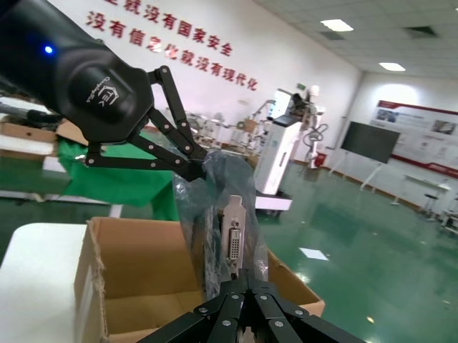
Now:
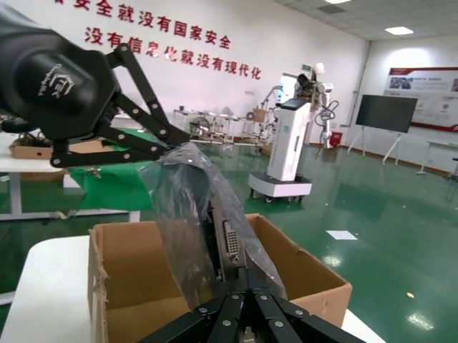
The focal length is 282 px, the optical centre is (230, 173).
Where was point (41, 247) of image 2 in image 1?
[27, 230]
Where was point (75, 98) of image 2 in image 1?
[117, 109]
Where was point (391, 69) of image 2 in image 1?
[380, 101]
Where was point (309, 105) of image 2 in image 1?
[300, 124]
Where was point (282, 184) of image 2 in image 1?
[263, 196]
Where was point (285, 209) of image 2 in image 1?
[263, 222]
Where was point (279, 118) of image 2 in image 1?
[269, 132]
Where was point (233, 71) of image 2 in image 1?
[230, 79]
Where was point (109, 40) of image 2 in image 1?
[111, 28]
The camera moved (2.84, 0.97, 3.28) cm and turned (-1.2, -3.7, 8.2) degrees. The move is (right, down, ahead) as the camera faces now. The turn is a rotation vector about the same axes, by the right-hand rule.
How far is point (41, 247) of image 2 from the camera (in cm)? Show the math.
In image 1: (27, 230)
Lens distortion: small
Corrected for the turn = (27, 230) rotated by (1.2, 3.7, -8.2) degrees = (63, 247)
Shift in x = 63 - 41 = 22 px
Pixels from centre = 63 - 230 = -167 px
Depth = (focal length * move right - pixels from centre * move ahead) / shift = (282 * 2.84 - (-167) * 3.28) / 22 = (800.88 - (-547.76)) / 22 = 1348.64 / 22 = 61.3 cm
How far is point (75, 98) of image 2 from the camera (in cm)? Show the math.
In image 1: (117, 109)
Lens distortion: small
Corrected for the turn = (117, 109) rotated by (1.2, 3.7, -8.2) degrees = (129, 120)
Shift in x = 129 - 75 = 54 px
Pixels from centre = 129 - 230 = -101 px
Depth = (focal length * move right - pixels from centre * move ahead) / shift = (282 * 2.84 - (-101) * 3.28) / 54 = (800.88 - (-331.28)) / 54 = 1132.16 / 54 = 21.0 cm
